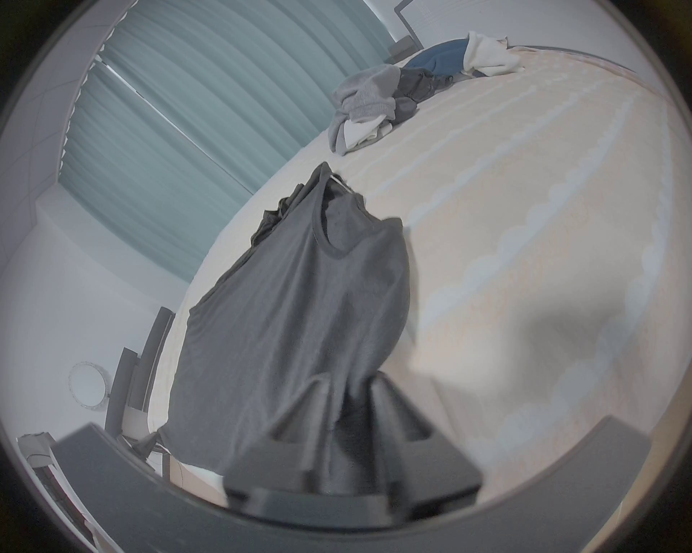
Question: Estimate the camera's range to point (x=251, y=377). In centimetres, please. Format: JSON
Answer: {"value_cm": 17.6}

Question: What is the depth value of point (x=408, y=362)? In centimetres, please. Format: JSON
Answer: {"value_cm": 9.7}

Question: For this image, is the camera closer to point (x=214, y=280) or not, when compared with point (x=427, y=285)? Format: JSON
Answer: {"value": false}

